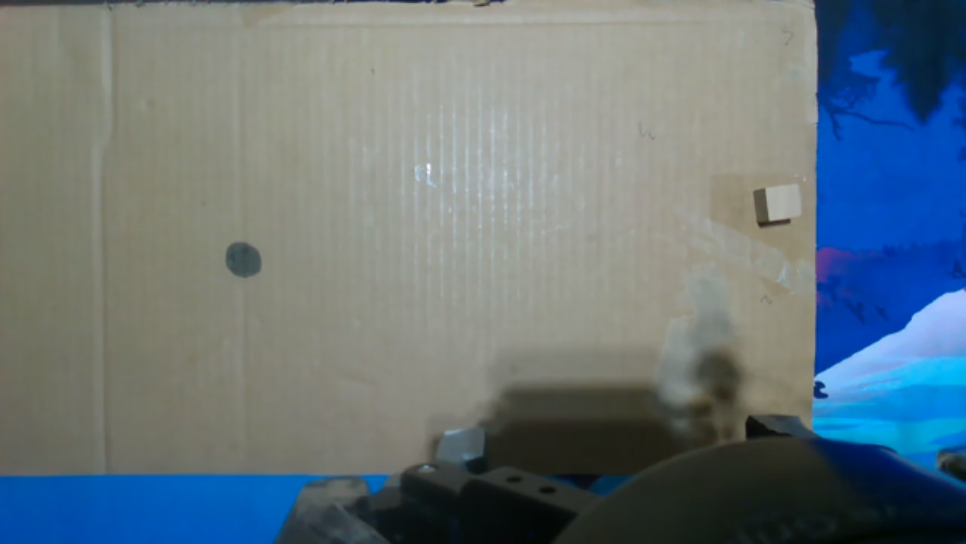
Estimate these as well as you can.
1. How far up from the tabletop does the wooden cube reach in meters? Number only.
0.025
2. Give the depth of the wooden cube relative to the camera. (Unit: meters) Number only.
0.397
